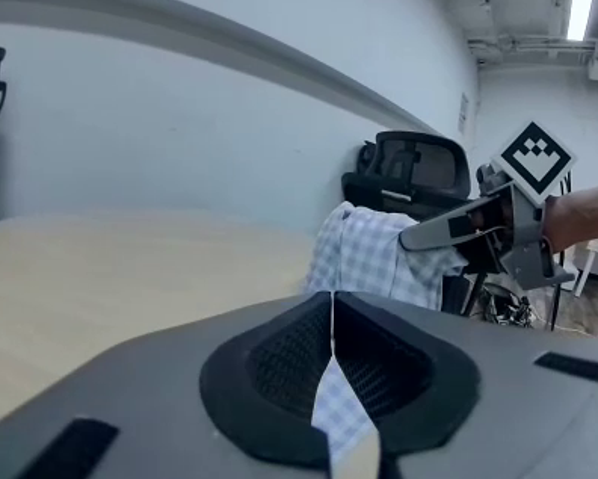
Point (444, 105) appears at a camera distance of 6 ft.
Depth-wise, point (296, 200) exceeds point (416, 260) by 4 ft.
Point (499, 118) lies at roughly 8 ft from the camera.
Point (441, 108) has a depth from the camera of 6 ft.
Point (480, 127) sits 9 ft from the camera.
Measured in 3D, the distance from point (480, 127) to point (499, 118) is 1 ft.
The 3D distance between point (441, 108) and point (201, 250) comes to 9 ft.
